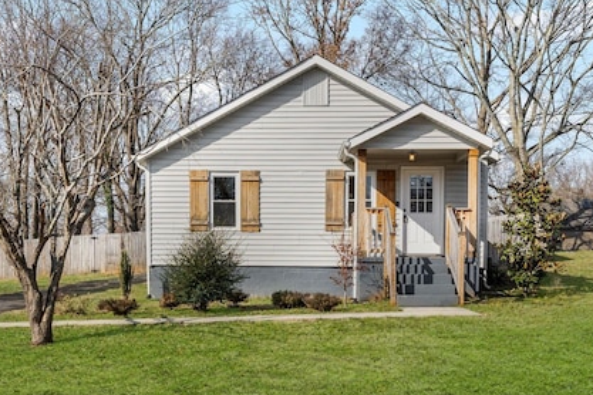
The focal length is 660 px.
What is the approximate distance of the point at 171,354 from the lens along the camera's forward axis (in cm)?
897

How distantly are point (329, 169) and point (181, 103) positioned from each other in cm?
1780

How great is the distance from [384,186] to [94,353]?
348 inches

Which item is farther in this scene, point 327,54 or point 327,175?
point 327,54

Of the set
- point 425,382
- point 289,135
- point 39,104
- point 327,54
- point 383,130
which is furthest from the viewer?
point 327,54

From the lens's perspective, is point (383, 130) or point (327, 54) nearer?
point (383, 130)

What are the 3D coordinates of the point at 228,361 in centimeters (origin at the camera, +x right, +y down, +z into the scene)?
(-88, 212, 851)

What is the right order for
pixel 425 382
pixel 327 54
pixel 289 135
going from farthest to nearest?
pixel 327 54, pixel 289 135, pixel 425 382

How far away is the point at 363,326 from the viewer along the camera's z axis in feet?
35.6

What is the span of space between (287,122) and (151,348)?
786 cm

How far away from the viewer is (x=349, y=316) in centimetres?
1189

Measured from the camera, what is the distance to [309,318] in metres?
11.7

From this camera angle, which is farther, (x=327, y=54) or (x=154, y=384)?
(x=327, y=54)

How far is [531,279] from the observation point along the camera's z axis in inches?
539

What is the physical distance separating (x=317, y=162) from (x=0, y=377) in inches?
371

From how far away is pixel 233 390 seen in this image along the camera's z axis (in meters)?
7.20

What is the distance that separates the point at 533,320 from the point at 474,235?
9.49 feet

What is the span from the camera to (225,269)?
13.5m

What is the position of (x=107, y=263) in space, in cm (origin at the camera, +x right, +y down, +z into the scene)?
(-796, 279, 2780)

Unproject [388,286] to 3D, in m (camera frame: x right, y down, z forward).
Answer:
(1.94, 1.87, 13.88)

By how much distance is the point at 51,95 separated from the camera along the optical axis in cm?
987

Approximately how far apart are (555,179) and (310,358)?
57337 mm

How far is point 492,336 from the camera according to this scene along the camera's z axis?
983 cm
